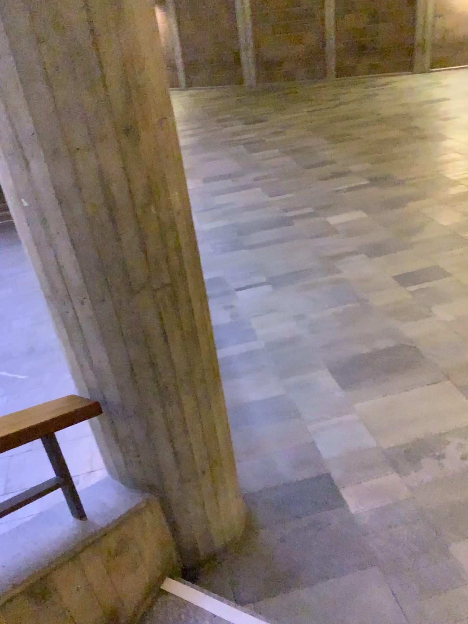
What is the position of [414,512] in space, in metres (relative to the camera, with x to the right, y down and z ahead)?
(0.81, 0.92, 2.31)

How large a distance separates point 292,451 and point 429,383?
94 cm

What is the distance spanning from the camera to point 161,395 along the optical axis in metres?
1.69

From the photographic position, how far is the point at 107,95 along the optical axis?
124 centimetres

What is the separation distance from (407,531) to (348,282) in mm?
2208

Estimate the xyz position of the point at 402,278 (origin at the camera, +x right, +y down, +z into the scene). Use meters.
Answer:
(1.33, -0.22, 4.07)

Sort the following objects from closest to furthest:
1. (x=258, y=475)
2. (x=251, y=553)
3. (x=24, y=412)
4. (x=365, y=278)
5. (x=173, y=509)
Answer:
(x=24, y=412), (x=173, y=509), (x=251, y=553), (x=258, y=475), (x=365, y=278)

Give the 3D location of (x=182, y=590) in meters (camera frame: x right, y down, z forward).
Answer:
(-0.19, 1.08, 1.96)

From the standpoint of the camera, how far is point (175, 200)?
148cm

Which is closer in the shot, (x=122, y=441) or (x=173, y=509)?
(x=122, y=441)

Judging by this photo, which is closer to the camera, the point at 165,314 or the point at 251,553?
the point at 165,314

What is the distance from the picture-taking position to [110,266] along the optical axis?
1439mm

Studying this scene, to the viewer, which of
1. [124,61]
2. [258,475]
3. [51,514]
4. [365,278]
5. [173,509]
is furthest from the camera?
[365,278]

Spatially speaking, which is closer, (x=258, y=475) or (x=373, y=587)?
(x=373, y=587)

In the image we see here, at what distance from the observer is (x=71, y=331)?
5.26 ft

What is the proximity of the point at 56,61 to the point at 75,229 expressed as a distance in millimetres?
403

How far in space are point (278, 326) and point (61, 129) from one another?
2.64 meters

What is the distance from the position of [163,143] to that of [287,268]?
3.10 metres

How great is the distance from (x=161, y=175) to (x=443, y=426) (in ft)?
6.81

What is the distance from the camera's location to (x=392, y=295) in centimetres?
388

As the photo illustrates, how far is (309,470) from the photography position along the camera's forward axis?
2.57m

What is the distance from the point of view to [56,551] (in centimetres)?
151

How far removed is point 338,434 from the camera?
9.07 ft
